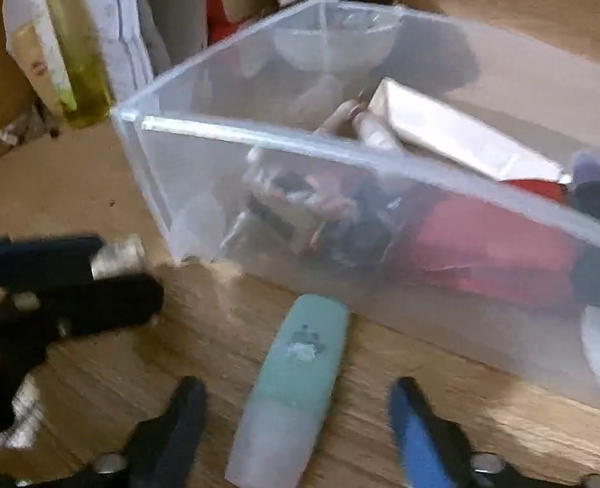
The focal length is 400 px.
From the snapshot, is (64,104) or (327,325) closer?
(327,325)

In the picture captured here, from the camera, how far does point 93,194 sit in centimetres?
22.1

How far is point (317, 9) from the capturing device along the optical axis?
0.207m

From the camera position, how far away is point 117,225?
0.198 meters

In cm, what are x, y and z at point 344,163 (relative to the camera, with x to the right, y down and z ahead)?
(1.1, -2.0, 9.4)

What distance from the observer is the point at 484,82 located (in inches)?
7.76

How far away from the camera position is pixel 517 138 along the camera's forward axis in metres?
0.209

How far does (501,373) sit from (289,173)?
0.102 metres

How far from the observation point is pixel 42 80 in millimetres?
279

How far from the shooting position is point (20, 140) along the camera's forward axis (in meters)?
0.295

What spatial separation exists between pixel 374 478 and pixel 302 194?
89 mm

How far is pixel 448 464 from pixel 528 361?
0.218ft

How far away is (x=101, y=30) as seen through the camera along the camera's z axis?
242mm

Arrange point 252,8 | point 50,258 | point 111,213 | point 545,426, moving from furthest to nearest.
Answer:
point 252,8 > point 111,213 > point 50,258 > point 545,426

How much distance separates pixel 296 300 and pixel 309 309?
0.055 feet

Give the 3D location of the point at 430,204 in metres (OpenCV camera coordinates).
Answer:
(0.031, -0.010, 0.091)

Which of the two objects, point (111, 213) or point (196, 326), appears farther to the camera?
point (111, 213)

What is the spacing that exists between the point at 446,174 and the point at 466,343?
6.9 centimetres

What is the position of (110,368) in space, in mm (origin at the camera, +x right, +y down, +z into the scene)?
(-75, 48, 139)

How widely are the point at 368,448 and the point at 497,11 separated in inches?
12.43

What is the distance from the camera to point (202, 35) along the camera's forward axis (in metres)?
0.260

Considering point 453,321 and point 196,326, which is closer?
point 453,321

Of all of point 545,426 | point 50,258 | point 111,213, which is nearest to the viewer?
point 545,426
